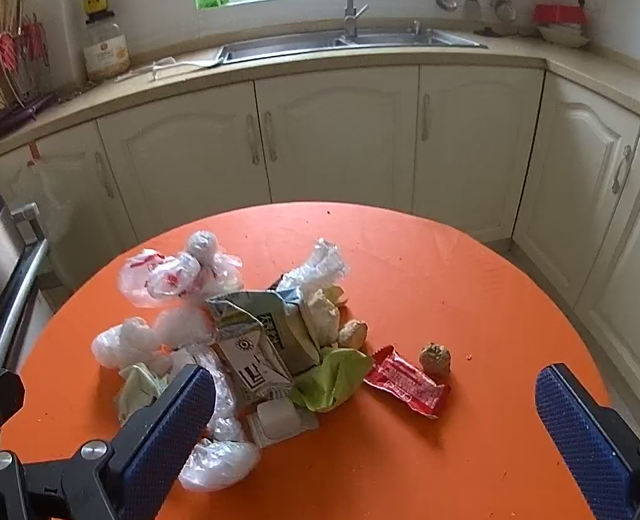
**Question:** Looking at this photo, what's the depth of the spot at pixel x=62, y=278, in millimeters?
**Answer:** The spot at pixel x=62, y=278 sits about 947 mm away.

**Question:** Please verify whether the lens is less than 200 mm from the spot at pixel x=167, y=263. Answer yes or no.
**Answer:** no

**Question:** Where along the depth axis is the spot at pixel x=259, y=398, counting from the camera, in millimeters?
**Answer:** The spot at pixel x=259, y=398 sits about 268 mm away.

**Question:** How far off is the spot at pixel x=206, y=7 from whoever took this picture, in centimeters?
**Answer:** 115.8 cm.

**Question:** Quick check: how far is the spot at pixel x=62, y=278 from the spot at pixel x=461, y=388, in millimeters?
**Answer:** Roughly 1095 mm in a straight line.

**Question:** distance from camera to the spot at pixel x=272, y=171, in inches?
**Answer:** Approximately 40.7 in.

